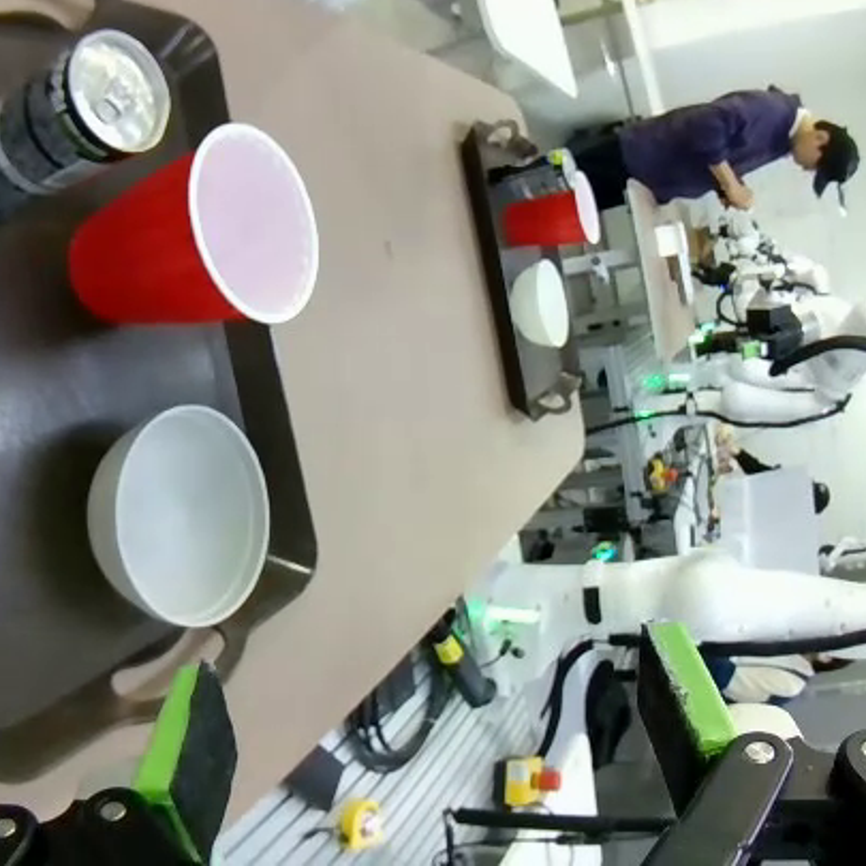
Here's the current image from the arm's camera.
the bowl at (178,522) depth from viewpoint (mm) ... 413
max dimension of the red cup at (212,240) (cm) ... 12
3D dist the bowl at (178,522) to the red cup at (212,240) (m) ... 0.16
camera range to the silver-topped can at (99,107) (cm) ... 27
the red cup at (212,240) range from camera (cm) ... 35
